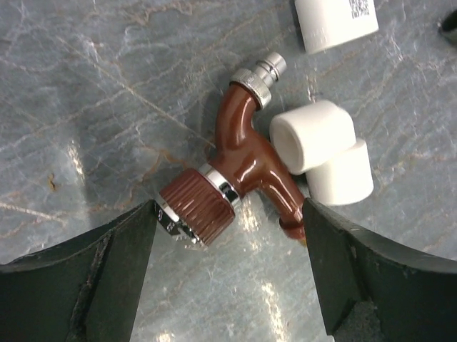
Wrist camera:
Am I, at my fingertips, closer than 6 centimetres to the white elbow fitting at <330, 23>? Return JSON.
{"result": false}
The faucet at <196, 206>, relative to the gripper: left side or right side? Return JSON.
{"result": "left"}
